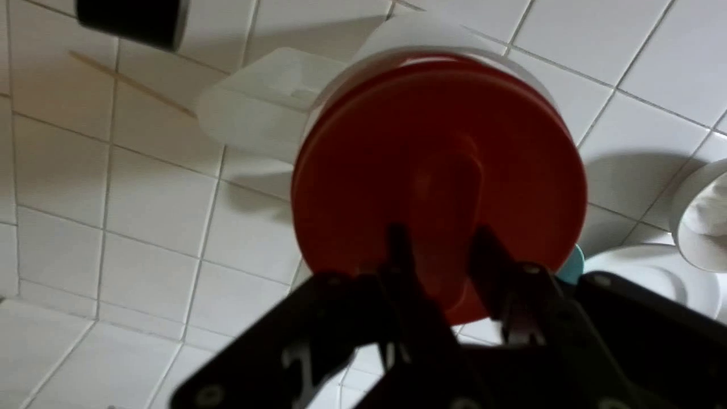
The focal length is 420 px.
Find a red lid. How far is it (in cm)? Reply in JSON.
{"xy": [440, 154], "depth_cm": 14.6}
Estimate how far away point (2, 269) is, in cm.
51.2
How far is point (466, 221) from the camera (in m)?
0.155
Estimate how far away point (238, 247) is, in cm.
48.7
